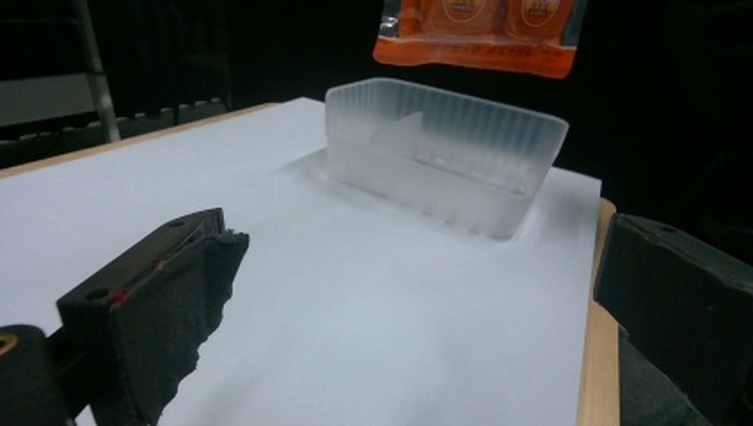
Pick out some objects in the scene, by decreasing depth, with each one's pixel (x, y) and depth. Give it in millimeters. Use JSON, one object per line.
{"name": "clear plastic tray", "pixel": [478, 165], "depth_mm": 475}
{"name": "orange plastic package", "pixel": [519, 36], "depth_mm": 316}

